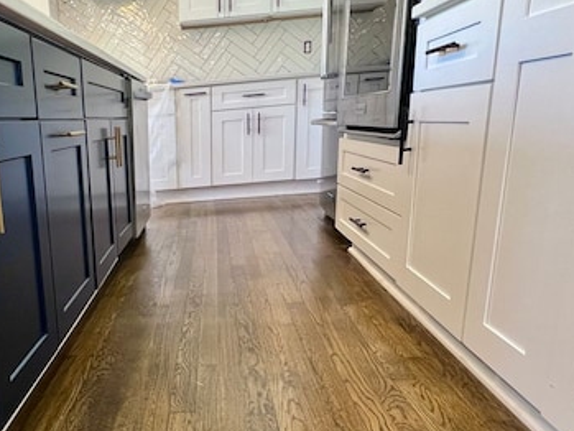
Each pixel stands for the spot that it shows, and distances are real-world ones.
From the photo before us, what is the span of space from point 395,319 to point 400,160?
55 cm

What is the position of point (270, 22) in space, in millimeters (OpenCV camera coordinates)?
(-145, -1684, 3546)

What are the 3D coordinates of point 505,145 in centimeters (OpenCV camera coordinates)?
(50, -16, 95)

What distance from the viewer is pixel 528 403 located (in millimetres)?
957

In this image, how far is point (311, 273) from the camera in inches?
73.1

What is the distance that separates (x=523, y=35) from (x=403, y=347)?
0.89 m

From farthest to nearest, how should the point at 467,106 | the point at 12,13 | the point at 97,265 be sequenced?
the point at 97,265 > the point at 467,106 > the point at 12,13

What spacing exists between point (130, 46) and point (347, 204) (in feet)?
9.18

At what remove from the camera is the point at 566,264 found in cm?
79

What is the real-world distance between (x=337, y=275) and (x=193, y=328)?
28.0 inches

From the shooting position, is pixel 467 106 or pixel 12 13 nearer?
pixel 12 13

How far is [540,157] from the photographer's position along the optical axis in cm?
85

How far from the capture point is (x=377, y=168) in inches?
65.3

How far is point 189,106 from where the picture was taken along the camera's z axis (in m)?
3.25

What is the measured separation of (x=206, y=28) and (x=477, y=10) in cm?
304

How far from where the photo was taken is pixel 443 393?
3.50ft

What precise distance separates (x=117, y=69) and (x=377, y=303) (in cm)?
144

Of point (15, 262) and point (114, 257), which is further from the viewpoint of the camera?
point (114, 257)

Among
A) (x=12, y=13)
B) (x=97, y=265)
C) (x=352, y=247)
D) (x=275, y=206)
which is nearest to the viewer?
(x=12, y=13)

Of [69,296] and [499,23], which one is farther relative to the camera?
[69,296]

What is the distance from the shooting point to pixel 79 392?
1.06 meters

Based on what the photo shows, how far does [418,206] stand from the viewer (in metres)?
1.35

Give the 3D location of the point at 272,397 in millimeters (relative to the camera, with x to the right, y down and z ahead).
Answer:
(-38, 453, 1051)
